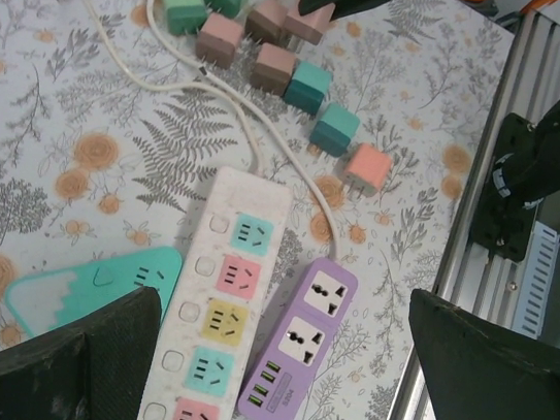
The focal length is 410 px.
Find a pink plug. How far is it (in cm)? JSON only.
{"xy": [369, 166], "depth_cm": 43.0}
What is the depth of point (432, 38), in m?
0.544
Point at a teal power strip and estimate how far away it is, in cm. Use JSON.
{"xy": [48, 300], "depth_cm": 30.7}
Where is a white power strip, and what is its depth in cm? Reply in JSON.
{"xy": [211, 321], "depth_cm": 34.6}
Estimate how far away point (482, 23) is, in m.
0.577
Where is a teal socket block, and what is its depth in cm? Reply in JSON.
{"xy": [186, 12], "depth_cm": 43.2}
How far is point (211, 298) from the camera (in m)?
0.351
